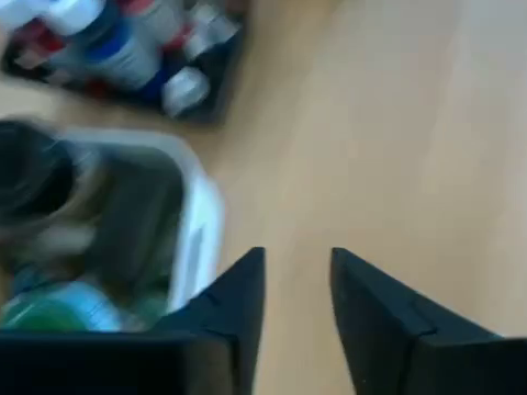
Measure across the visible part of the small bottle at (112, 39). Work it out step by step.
Actual size ≈ 3.2 cm
Endpoints: (89, 63), (127, 24)
Size in the image = √((127 − 89)² + (63 − 24)²) = 54 px
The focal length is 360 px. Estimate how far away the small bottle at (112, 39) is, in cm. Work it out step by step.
Depth = focal length × actual size ÷ size in the image = 360 × 3.2 ÷ 54 = 21.3 cm
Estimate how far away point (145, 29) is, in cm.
22.5
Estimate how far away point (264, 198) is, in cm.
24.8
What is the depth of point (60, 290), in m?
0.146
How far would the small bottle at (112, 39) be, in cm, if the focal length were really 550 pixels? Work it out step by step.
Depth = focal length × actual size ÷ size in the image = 550 × 3.2 ÷ 54 = 32.6 cm
